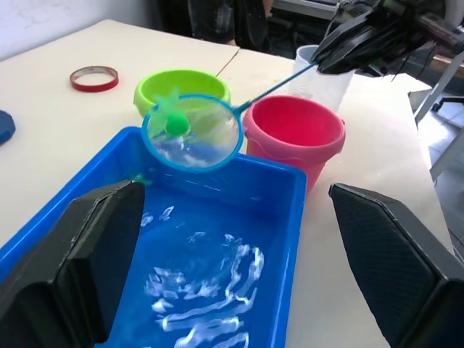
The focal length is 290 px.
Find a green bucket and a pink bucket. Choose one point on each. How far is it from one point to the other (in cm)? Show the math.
Green bucket: at (185, 81), depth ≈ 40.8 cm
Pink bucket: at (292, 130), depth ≈ 37.0 cm
Difference across the image ≈ 16.3 cm
Depth difference = 40.8 − 37.0 = 3.8 cm
Total distance = √(difference across the image² + depth difference²) = √(16.3² + 3.8²) = 16.7 cm
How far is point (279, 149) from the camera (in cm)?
28.2
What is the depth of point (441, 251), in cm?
6.0
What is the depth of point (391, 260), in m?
0.067
